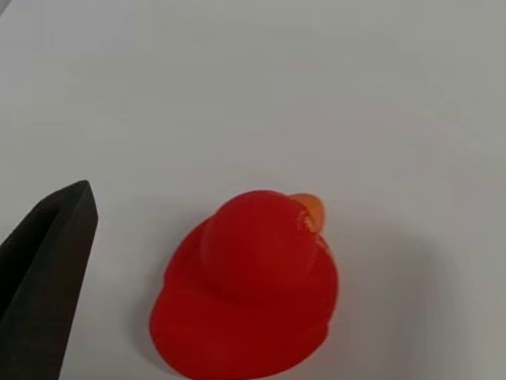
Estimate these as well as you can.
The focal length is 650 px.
the small red duck grasp width	45 mm.
